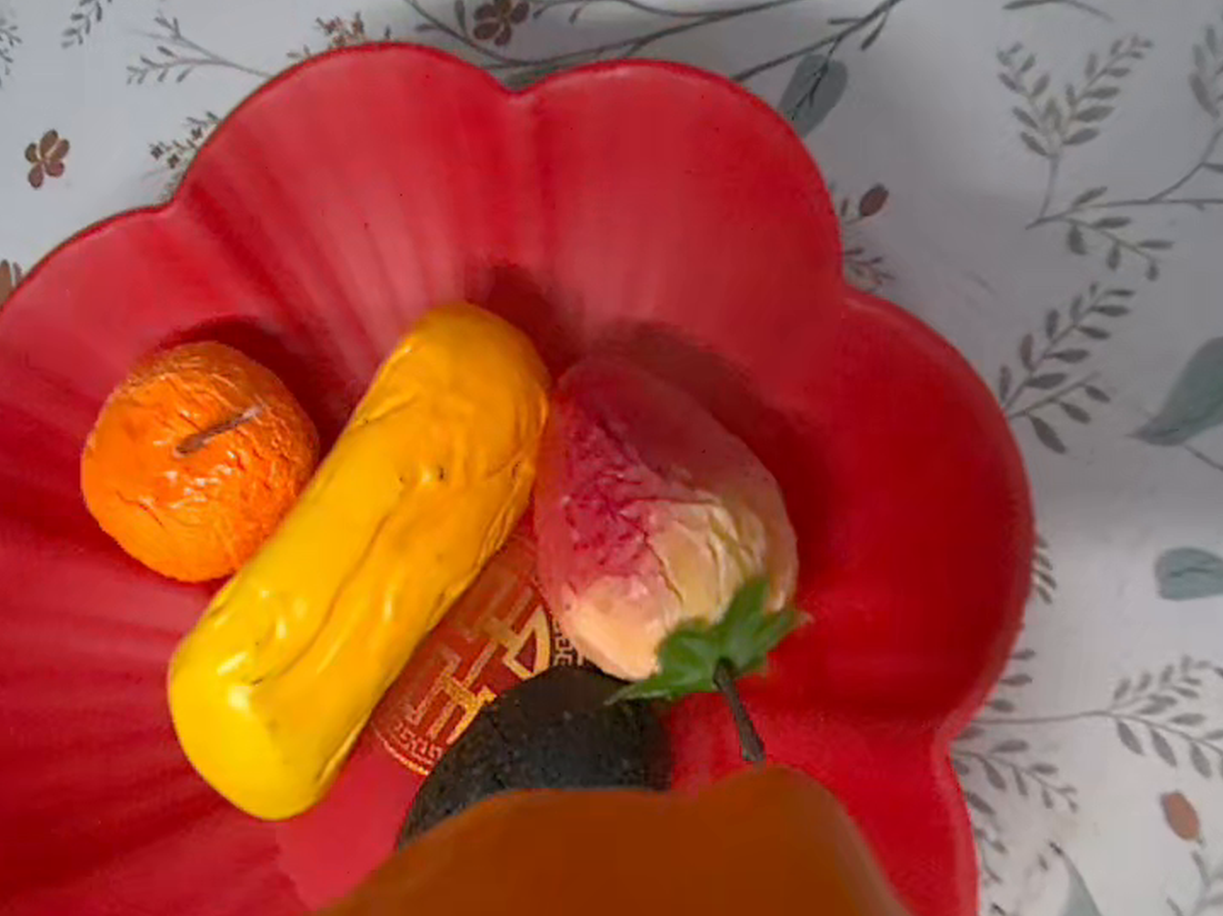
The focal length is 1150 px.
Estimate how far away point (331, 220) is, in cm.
27.5
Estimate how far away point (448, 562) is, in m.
0.244
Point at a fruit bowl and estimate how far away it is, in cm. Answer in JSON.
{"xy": [608, 205], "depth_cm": 26.1}
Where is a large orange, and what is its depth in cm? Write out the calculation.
Pixel: (200, 452)
Edges: (127, 550), (262, 366)
Size in pixels = √((262 − 127)² + (550 − 366)²) = 228 px
True size ≈ 4.9 cm
Depth = focal length × true size / size in pixels = 1150 × 4.9 / 228 = 24.7 cm
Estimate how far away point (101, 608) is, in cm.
27.5
